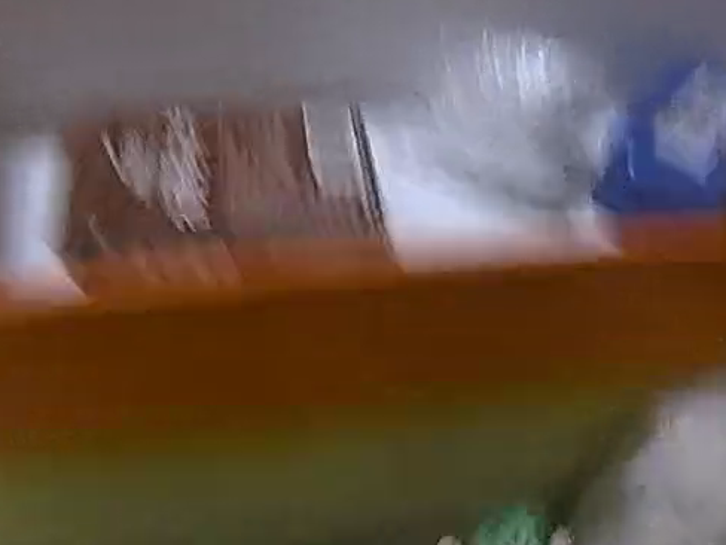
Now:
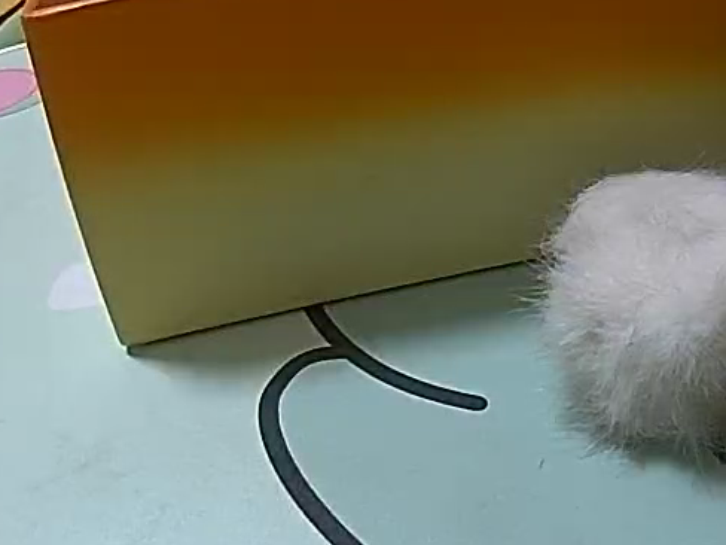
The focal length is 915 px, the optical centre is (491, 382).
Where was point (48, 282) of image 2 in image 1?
out of view
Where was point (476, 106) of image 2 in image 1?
[344, 430]
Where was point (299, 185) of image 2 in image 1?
[116, 497]
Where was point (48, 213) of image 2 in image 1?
out of view
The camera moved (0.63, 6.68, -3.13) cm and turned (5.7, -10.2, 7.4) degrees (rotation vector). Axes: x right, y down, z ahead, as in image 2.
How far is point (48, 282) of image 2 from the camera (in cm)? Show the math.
Same point in image 1: out of view, so can't triangulate
Depth ~ 18.3 cm
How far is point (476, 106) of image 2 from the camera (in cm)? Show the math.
Same point in image 1: (344, 430)
Lens distortion: too large to triangulate
Depth ~ 15.2 cm
